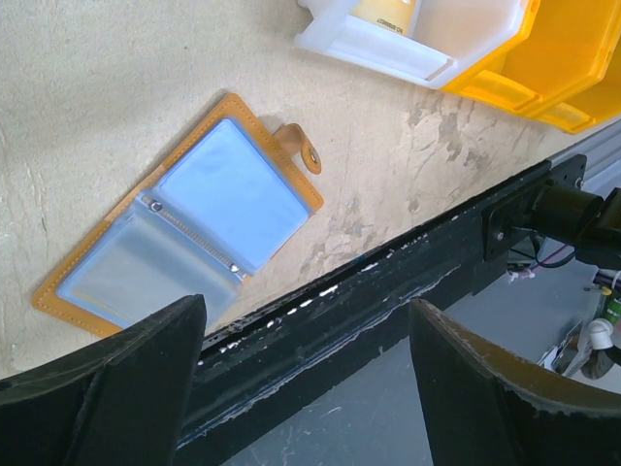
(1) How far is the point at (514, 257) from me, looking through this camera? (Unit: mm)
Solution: About 514 millimetres
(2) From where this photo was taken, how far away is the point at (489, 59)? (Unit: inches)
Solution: About 10.5 inches
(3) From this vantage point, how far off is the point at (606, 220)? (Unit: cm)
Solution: About 39.5 centimetres
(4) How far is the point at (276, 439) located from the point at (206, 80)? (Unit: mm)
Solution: About 310 millimetres
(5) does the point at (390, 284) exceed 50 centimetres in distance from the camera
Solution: No
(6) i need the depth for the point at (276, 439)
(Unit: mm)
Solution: About 379 millimetres
